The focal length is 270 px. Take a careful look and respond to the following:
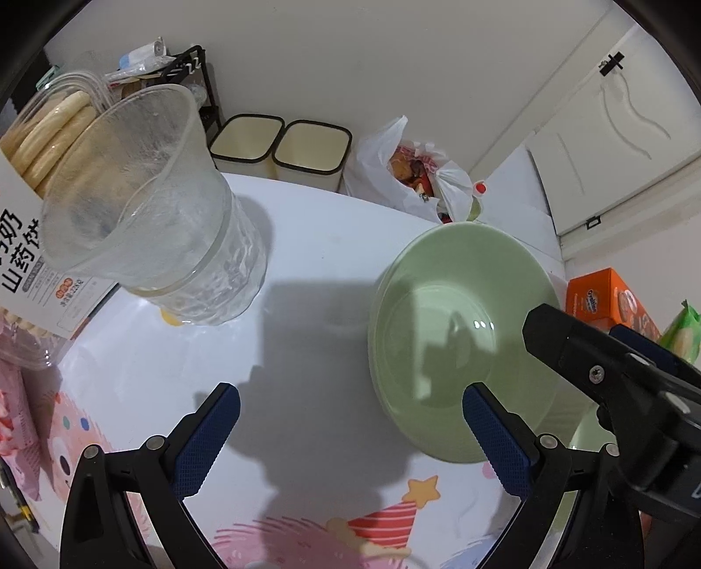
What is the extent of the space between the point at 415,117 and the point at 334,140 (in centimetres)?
25.1

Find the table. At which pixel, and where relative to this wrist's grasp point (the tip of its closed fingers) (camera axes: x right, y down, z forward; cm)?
(333,245), offset (-1.1, -7.4, 4.1)

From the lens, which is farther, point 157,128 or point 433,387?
point 433,387

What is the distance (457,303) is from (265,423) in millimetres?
147

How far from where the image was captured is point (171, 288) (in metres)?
0.093

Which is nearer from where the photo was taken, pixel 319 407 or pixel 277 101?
pixel 319 407

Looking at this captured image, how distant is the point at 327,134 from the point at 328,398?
2.629 feet

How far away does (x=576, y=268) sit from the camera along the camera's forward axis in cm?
98.3

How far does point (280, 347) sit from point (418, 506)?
147 mm

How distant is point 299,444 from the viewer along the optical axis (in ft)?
0.481

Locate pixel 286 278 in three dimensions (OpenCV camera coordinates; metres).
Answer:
(-0.040, -0.017, 0.164)

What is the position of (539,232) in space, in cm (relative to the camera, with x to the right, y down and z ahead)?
(93.8, -36.4, 107.2)

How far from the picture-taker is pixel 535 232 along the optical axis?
1.066 metres

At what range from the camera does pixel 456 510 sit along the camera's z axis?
149 mm

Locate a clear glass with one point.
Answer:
(162,219)

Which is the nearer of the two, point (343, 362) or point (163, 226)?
point (163, 226)

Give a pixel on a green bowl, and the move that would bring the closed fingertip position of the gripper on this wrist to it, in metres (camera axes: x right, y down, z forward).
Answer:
(456, 342), offset (0.071, -0.010, 0.040)

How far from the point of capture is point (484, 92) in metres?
0.446

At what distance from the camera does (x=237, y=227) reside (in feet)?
0.376

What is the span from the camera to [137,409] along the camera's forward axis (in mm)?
133
